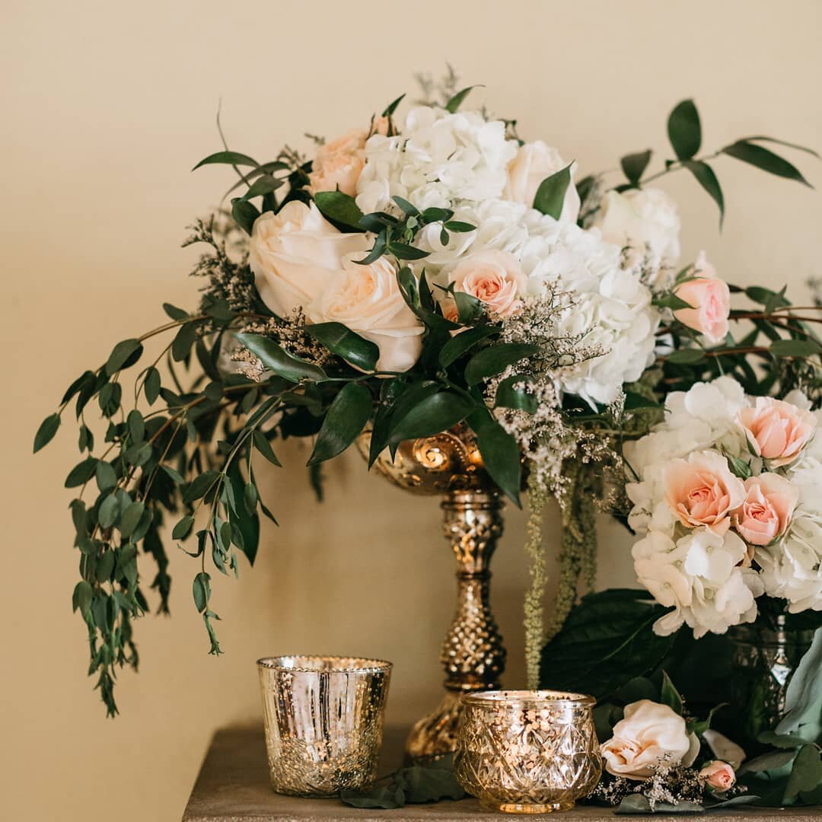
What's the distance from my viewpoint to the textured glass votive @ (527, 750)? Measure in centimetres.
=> Close to 81.4 cm.
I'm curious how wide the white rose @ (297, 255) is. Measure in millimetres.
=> Close to 58 mm.
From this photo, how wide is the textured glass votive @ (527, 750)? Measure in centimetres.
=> roughly 7.8 cm
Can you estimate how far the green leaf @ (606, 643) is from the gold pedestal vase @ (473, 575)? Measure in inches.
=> Roughly 3.8 in.
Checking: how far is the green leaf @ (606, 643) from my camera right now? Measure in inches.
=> I'd say 37.9 in.
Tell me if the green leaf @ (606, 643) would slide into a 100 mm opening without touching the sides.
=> yes
